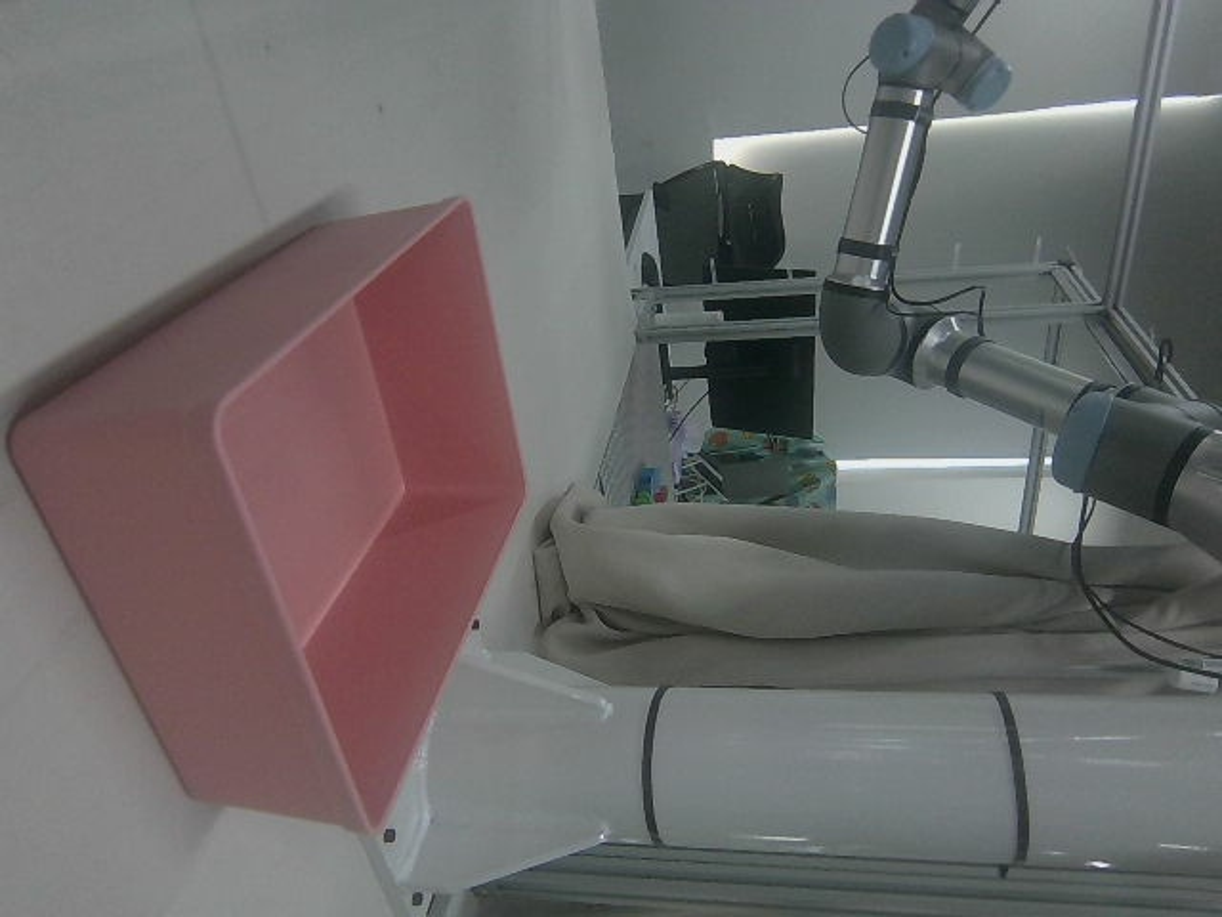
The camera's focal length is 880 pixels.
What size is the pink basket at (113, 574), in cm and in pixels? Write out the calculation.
Real size ≈ 25.5 cm
Edge pixels: (217, 290), (435, 704)
Size in the image = √((435 − 217)² + (704 − 290)²) = 468 px
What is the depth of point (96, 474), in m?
0.34
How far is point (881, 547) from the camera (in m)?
1.08
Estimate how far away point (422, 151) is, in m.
0.77
